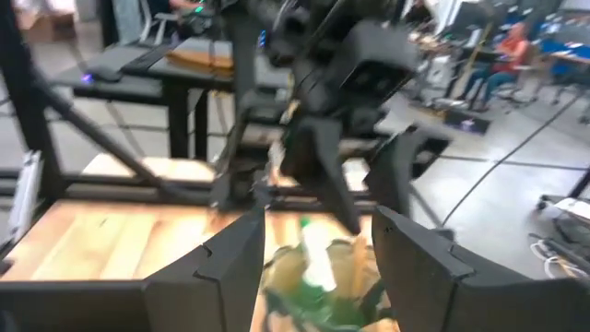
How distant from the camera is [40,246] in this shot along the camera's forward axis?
488 mm

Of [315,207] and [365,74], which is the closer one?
[365,74]

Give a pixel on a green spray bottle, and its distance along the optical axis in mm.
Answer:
(318,254), 350 mm

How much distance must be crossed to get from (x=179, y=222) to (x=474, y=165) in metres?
3.377

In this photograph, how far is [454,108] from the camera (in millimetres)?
4263

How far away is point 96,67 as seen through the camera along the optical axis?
1021 mm

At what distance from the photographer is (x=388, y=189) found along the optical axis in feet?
0.746

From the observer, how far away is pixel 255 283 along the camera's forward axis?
0.088 m

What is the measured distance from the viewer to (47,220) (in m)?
0.537

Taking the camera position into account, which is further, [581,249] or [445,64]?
[445,64]

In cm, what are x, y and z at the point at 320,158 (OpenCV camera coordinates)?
(2.0, -0.7, 21.1)

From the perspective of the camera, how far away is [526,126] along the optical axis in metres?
4.621

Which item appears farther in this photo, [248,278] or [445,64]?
[445,64]

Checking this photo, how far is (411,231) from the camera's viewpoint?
8.3 centimetres

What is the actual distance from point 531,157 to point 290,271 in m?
4.312

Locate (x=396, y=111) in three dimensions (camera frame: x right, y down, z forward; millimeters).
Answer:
(1536, -830, 4378)

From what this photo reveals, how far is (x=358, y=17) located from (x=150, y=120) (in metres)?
2.997

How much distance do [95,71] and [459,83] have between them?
5019 millimetres
